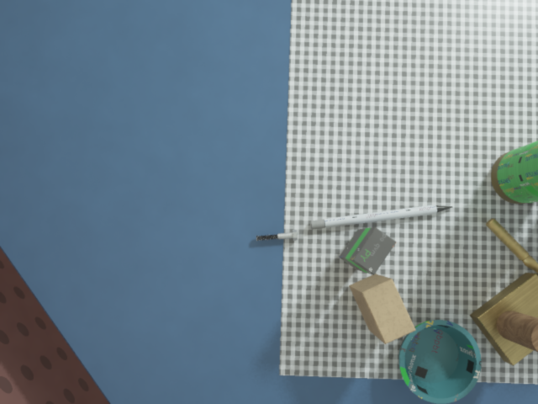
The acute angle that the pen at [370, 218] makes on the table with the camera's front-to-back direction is 81°.
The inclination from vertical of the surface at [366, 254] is 90°.
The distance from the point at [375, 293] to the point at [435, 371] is 13 cm.
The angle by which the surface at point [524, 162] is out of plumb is 0°.
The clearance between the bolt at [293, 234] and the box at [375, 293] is 7 cm.
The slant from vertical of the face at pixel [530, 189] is 0°.
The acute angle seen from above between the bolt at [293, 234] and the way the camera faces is 83°.
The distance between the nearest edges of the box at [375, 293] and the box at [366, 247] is 1 cm.
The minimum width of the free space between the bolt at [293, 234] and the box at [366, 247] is 4 cm.
